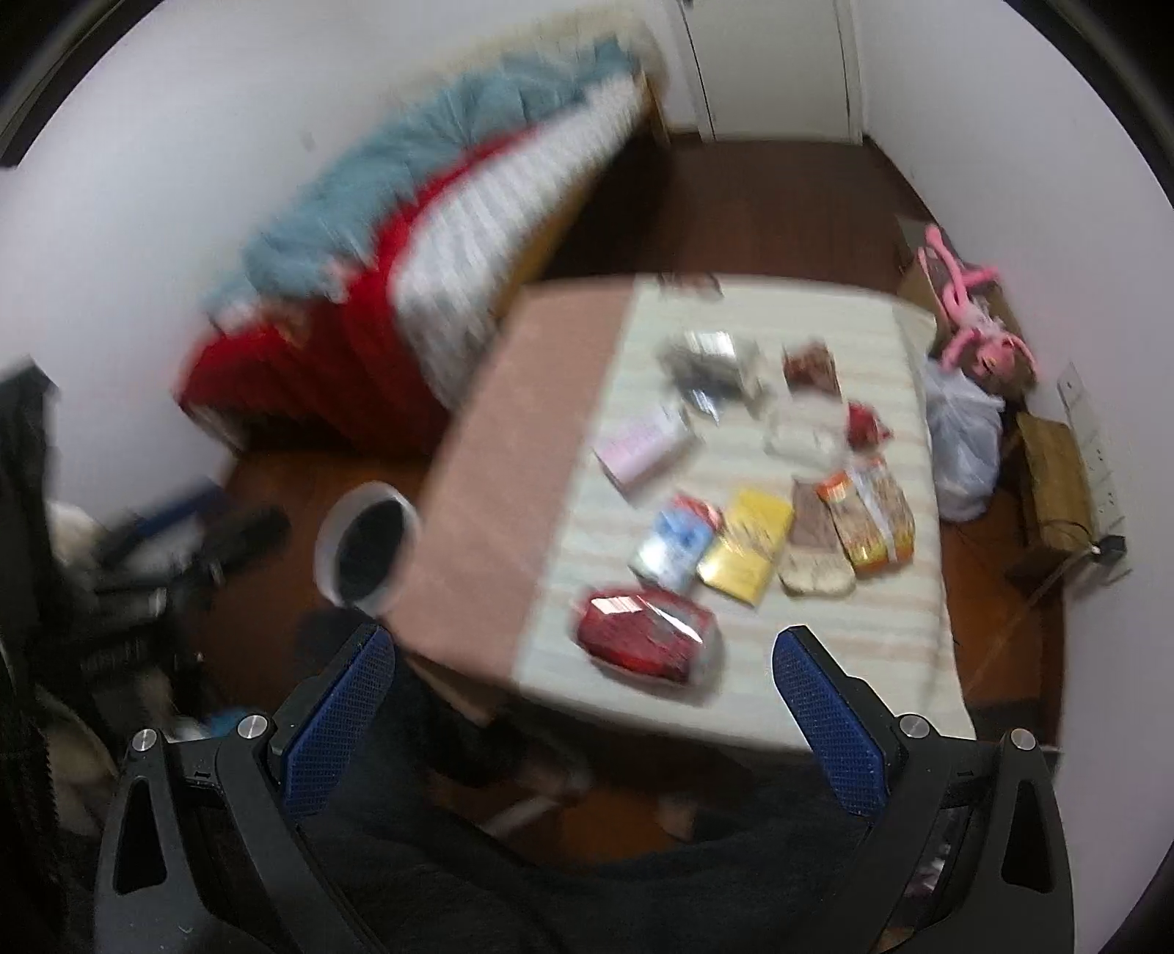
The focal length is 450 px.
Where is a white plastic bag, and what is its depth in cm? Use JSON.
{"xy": [958, 439], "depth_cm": 69.8}
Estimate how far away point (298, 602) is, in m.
1.157
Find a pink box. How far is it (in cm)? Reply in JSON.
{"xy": [642, 448], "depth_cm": 45.7}
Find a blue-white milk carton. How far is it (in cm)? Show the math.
Pixel: (676, 543)
Edge pixels: (650, 531), (703, 557)
Span in the image = sqrt((703 - 650)^2 + (557 - 531)^2) = 59 px
True span: about 5.5 cm
Depth = focal length * true span / span in the image = 450 * 5.5 / 59 = 41.9 cm
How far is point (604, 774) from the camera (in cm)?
72.5
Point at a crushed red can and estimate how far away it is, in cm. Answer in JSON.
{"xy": [646, 635], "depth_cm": 34.7}
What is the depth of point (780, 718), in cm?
32.8
